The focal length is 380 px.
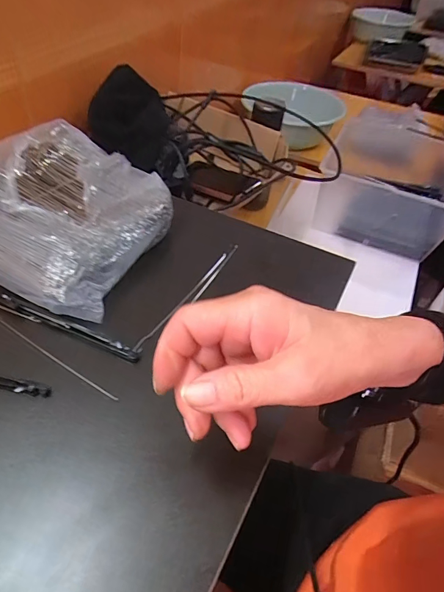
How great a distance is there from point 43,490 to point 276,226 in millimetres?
807

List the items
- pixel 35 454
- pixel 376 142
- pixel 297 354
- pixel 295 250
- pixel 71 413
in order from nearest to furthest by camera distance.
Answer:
pixel 297 354, pixel 35 454, pixel 71 413, pixel 295 250, pixel 376 142

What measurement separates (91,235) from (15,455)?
20.5 cm

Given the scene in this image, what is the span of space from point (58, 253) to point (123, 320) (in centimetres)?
23.4

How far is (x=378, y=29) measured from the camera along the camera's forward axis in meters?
2.174

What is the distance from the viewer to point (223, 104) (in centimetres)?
75.2

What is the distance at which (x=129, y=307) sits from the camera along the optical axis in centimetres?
54.5

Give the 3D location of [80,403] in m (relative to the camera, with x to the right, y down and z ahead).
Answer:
(-0.112, 0.086, 0.282)

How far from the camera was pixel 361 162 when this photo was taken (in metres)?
1.177

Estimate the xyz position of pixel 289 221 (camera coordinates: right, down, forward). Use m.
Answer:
(0.153, -0.169, 0.927)

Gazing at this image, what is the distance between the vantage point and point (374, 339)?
0.669 ft

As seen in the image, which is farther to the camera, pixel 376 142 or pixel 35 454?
pixel 376 142

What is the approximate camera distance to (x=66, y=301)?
32.3 centimetres

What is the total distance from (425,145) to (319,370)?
3.689ft

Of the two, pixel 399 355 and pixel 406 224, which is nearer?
pixel 399 355

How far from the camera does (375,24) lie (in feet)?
7.603

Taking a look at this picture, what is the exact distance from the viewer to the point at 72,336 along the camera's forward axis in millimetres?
327

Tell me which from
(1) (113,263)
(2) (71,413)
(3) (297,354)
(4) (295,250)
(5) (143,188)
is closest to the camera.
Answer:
(3) (297,354)

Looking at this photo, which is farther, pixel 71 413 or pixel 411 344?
pixel 71 413

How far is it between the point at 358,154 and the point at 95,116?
78.9 centimetres

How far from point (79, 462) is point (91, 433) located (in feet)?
0.073

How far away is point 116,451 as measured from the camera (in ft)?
0.858

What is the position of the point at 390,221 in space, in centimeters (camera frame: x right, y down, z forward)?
(34.5, -14.9, 84.4)
